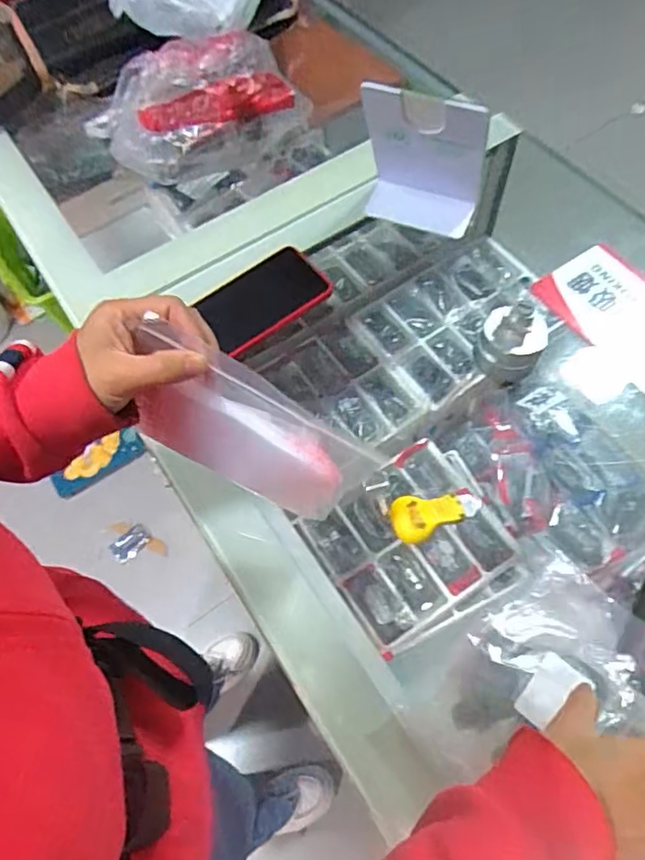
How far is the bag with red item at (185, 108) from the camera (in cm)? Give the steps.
Endpoints: (86, 132), (271, 50)
Real size ≈ 21.4 cm
Size in the image = √((271 - 86)² + (132 - 50)²) = 202 px
Focal length ≈ 580 px
Depth = focal length · real size / size in the image = 580 · 21.4 / 202 = 61.4 cm
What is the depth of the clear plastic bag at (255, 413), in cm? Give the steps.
Endpoints: (134, 336), (382, 468)
Real size ≈ 18.1 cm
Size in the image = √((382 - 134)² + (468 - 336)²) = 281 px
Depth = focal length · real size / size in the image = 580 · 18.1 / 281 = 37.4 cm
